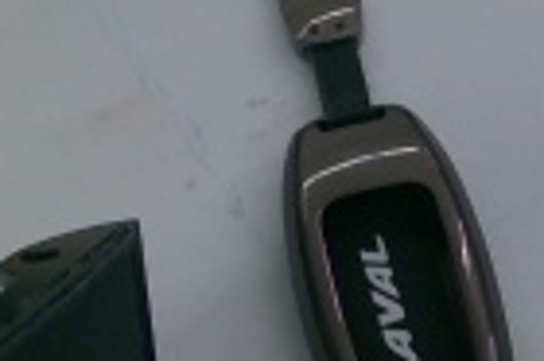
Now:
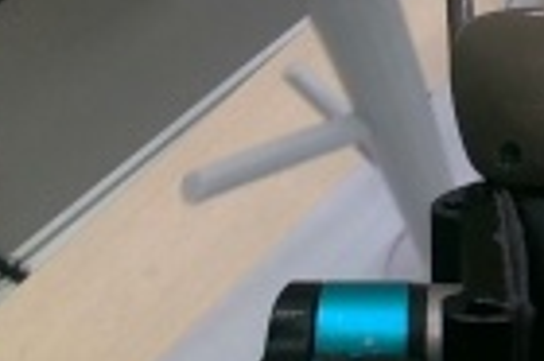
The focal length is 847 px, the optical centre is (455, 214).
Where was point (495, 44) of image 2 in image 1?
moved
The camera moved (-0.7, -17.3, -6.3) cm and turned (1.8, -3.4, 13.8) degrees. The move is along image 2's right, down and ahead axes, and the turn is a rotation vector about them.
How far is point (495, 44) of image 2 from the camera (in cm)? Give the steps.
Same point in image 1: it moved, so can't triangulate
Estimated depth ≈ 11.5 cm
